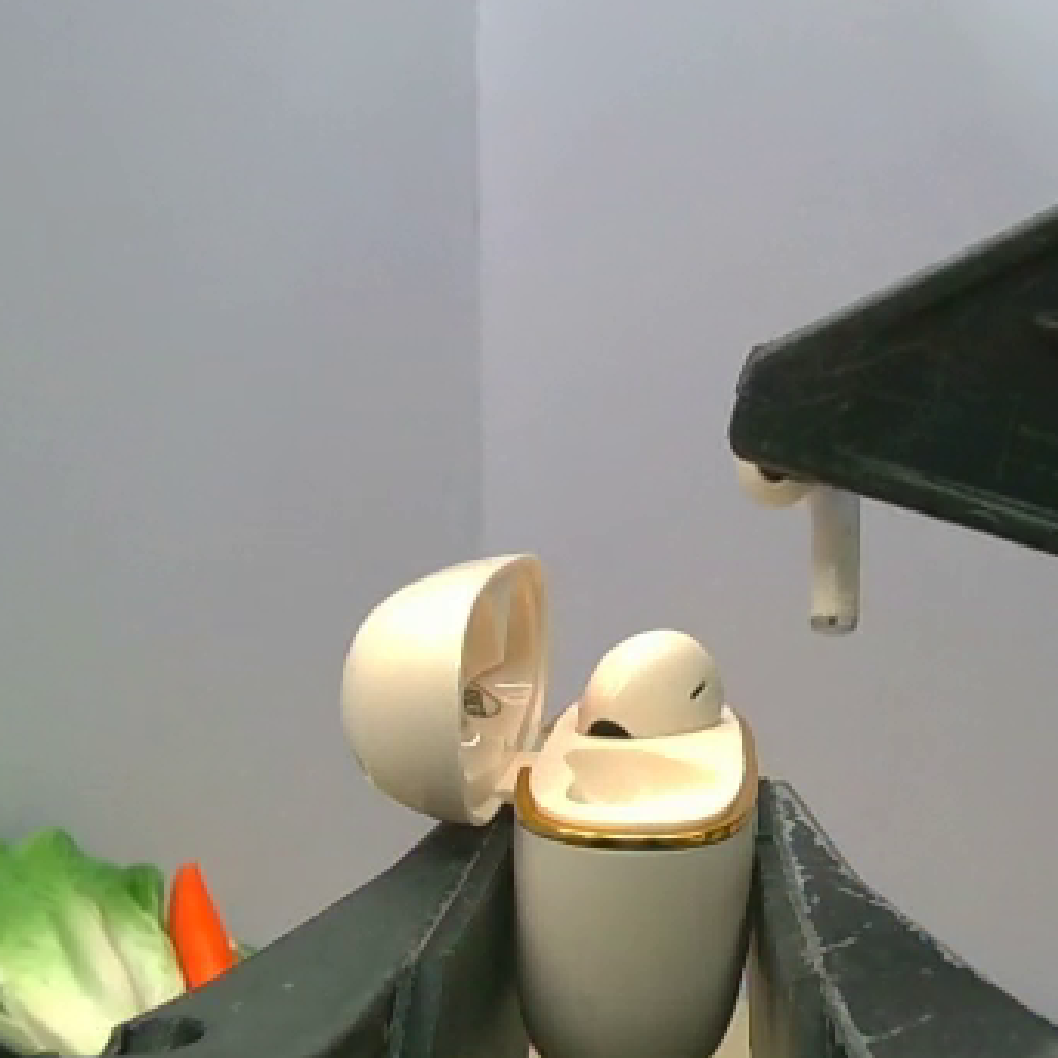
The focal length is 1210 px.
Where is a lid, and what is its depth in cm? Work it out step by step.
Location: (447, 663)
Opposite edges: (443, 570), (443, 818)
Apparent size = 818 - 570 = 248 px
Real size ≈ 2.3 cm
Distance from the camera = focal length × real size / apparent size = 1210 × 2.3 / 248 = 11.2 cm
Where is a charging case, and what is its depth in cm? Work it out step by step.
Location: (632, 827)
Opposite edges: (445, 569), (727, 1025)
Apparent size = √((727 - 445)² + (1025 - 569)²) = 536 px
Real size ≈ 5.1 cm
Distance from the camera = focal length × real size / apparent size = 1210 × 5.1 / 536 = 11.5 cm
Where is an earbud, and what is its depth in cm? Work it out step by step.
Location: (651, 688)
Opposite edges: (586, 685), (719, 685)
Apparent size = 719 - 586 = 133 px
Real size ≈ 1.5 cm
Distance from the camera = focal length × real size / apparent size = 1210 × 1.5 / 133 = 13.6 cm
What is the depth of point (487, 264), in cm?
90.2
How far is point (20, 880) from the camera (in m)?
0.608
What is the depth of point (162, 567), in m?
0.716
